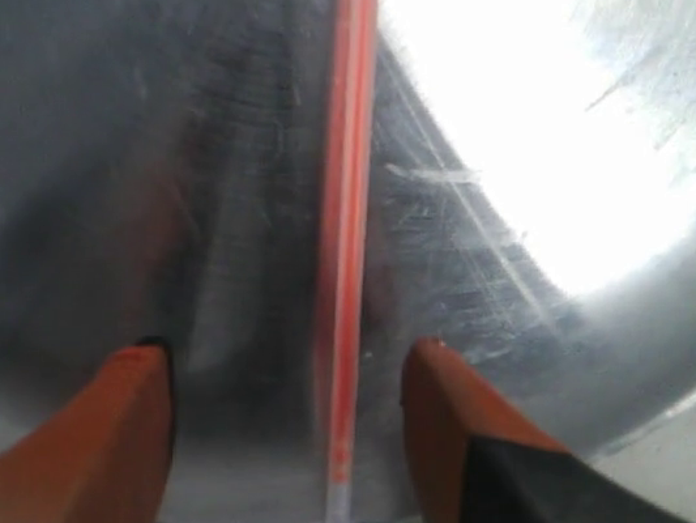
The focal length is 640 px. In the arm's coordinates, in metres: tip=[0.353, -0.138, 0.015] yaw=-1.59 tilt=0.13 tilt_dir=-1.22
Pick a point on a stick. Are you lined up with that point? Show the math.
Stick: at (345, 229)
Spot straight below the gripper: (283, 328)
Error right in the image ≈ 0.014 m
Error up in the image ≈ 0.022 m
Image right, in the arm's axes = (cos(yaw), sin(yaw)) = (cos(-1.59), sin(-1.59)) = (-0.019, -1.000)
Image up, in the arm's axes = (-sin(yaw), cos(yaw)) = (1.000, -0.019)
Move = error right × image right + error up × image up = 0.014 × (-0.019, -1.000) + 0.022 × (1.000, -0.019) = (0.022, -0.014) m
Target = tip + move = (0.353, -0.138) + (0.022, -0.014) = (0.375, -0.152) m
Length of the move = √(0.022² + (-0.014)²) = 0.026 m
Lined up (within 0.02 m)? 0.026 ≥ 0.02, so no
